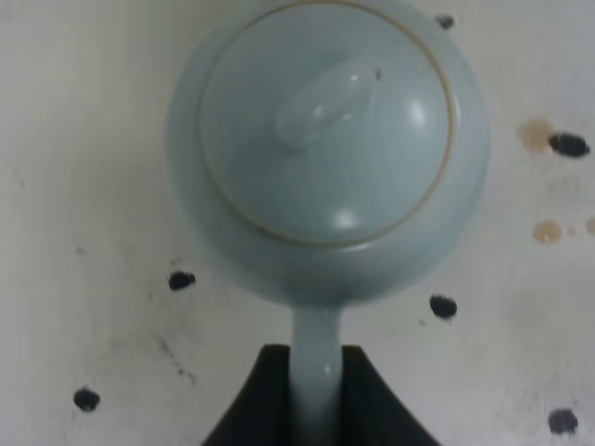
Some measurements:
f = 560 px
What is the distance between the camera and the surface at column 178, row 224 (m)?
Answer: around 0.251 metres
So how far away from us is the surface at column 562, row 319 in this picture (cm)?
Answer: around 22.6 centimetres
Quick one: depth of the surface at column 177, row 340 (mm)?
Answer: around 246 millimetres
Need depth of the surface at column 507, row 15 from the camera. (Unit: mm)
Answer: around 240 millimetres
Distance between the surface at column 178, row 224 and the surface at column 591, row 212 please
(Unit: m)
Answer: around 0.172 metres
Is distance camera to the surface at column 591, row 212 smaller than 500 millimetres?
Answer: yep
